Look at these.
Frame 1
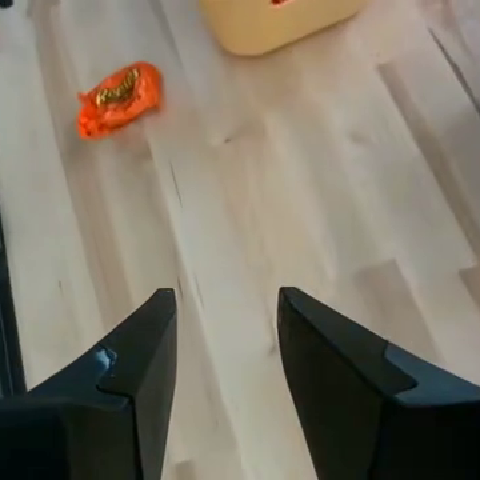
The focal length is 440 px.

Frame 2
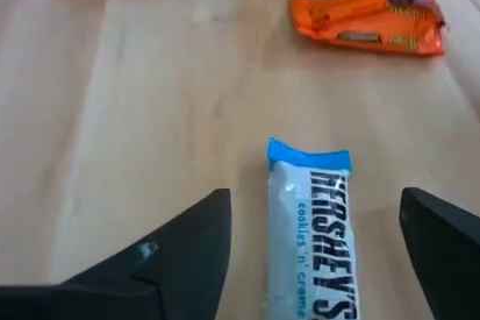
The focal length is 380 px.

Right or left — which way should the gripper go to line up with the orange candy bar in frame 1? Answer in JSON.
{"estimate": "left"}
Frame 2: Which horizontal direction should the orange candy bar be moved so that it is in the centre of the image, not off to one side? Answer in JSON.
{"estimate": "left"}
